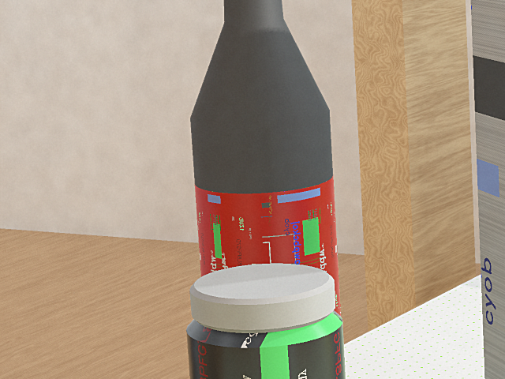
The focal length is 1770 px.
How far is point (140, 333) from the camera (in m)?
3.869
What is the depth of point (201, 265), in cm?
96.9
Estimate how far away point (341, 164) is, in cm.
441.1
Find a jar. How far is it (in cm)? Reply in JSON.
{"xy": [265, 324], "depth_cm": 74.6}
